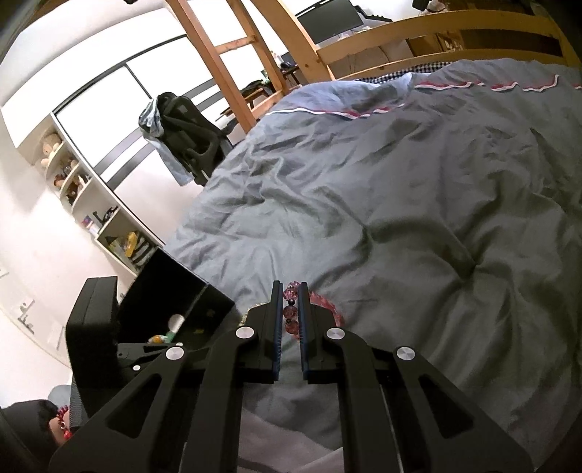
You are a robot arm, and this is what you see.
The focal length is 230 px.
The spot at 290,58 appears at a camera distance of 148 cm.
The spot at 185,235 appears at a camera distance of 37 cm.
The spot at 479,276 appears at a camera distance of 13 cm.
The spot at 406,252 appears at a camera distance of 18 cm.
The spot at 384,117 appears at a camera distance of 33 cm.
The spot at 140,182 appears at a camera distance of 171 cm.
